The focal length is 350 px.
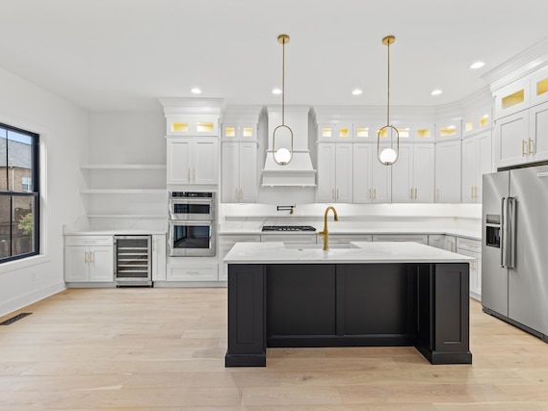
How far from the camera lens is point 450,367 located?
8.98 feet

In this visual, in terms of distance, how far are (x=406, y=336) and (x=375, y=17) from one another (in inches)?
110

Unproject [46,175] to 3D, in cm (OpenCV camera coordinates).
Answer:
(-314, -41, 479)

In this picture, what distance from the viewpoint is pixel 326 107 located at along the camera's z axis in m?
5.57

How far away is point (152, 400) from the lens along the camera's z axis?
2286 millimetres

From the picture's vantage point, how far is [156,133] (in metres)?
5.97

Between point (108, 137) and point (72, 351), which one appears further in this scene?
point (108, 137)

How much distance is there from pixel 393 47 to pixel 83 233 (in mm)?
4912

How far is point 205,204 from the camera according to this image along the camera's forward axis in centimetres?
530

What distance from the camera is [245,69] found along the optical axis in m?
4.04

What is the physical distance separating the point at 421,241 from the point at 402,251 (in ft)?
8.54

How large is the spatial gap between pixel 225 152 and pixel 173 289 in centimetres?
230

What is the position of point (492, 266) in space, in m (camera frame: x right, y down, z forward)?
(2.44, 0.68, 3.86)

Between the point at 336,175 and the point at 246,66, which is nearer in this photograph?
the point at 246,66

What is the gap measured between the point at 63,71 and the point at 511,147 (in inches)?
207

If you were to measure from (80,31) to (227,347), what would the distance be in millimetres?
3097

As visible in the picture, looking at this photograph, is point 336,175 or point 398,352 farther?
point 336,175

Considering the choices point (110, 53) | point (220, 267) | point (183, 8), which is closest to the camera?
point (183, 8)

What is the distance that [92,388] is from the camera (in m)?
2.44

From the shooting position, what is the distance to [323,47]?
3450 mm

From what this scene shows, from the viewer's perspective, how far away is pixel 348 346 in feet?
10.2

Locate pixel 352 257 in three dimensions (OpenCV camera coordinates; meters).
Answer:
(0.62, 0.41, 2.73)

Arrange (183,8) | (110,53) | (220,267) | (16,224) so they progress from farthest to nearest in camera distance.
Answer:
(220,267)
(16,224)
(110,53)
(183,8)
